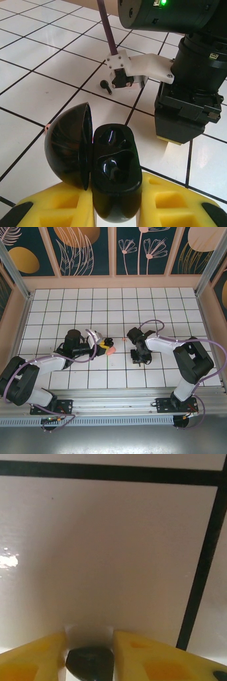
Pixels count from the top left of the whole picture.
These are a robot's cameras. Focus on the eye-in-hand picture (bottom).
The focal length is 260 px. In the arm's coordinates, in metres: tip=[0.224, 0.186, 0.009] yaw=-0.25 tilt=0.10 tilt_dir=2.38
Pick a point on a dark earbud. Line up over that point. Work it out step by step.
Dark earbud: pixel (92, 665)
Going straight down, the gripper lands at: (88, 646)
Gap right in the picture: about 0.001 m
Gap up in the picture: about -0.004 m
Picture right, in the arm's axes = (cos(yaw), sin(yaw)) = (cos(-0.25), sin(-0.25)) = (0.969, -0.247)
Picture up, in the arm's axes = (-sin(yaw), cos(yaw)) = (0.247, 0.969)
Move = gap right * picture right + gap up * picture up = 0.001 * (0.969, -0.247) + (-0.004) * (0.247, 0.969) = (0.000, -0.004) m
New position = tip + move = (0.224, 0.186) + (0.000, -0.004) = (0.224, 0.182) m
Distance to move = sqrt(0.000^2 + (-0.004)^2) = 0.004 m
Lined up before the move (within 0.02 m)? 0.004 < 0.02, so yes
